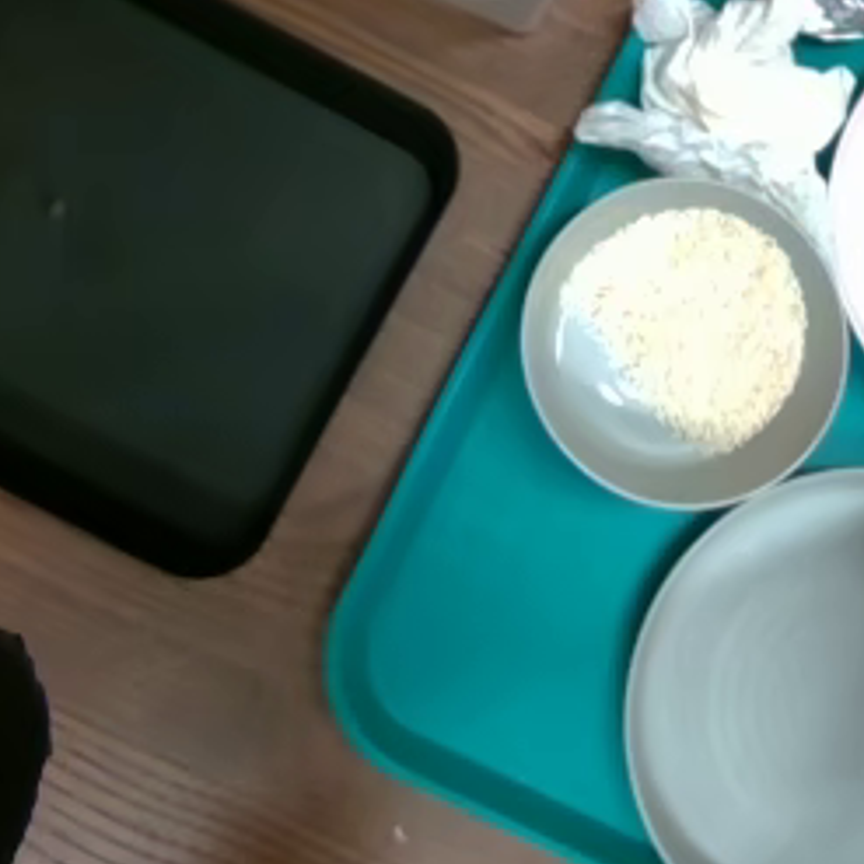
1. Please state how far the bowl seen at (x=631, y=452) has to travel left/right, up/down and forward/back, in directions relative to the camera, to get to the teal tray seen at (x=515, y=564). [cm] Positive means right and up and forward. Answer in JSON.
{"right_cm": -4.4, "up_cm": -4.4, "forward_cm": 0.4}
2. Estimate the width of the bowl seen at (x=631, y=452): is it above 15 centimetres? Answer in JSON.
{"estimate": false}
